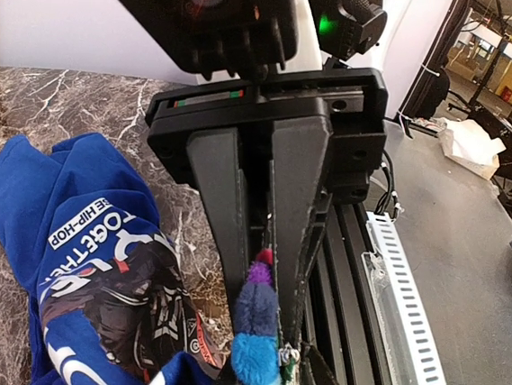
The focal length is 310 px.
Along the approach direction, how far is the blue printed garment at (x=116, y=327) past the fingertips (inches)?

1.4 in forward.

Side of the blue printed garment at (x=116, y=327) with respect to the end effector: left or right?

Hmm, left.

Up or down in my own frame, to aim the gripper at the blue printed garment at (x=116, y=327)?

Move down.

